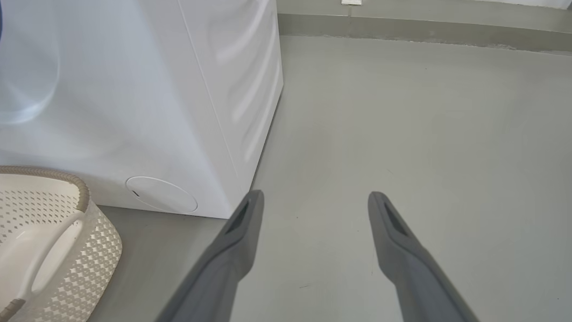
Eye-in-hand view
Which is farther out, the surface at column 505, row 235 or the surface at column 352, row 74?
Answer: the surface at column 352, row 74
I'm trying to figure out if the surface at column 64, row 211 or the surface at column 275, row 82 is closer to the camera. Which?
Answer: the surface at column 64, row 211
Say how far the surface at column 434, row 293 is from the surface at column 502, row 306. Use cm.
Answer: 41 centimeters
